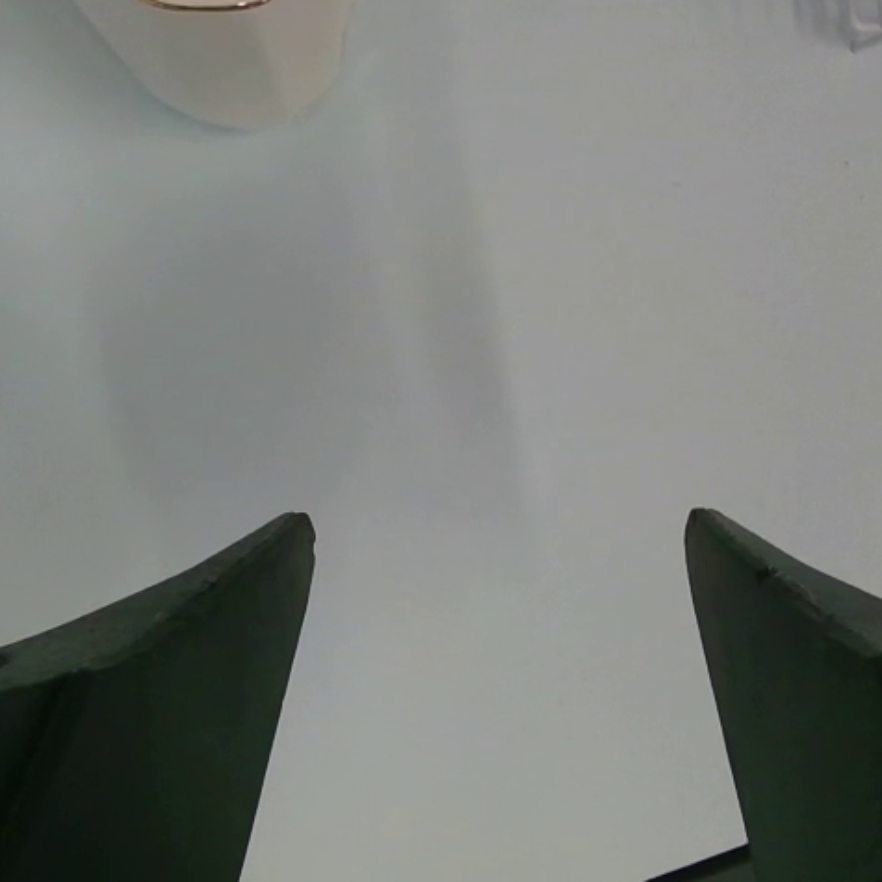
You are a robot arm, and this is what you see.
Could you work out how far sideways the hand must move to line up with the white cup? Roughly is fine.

left 0.07 m

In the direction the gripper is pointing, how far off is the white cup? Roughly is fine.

around 0.10 m

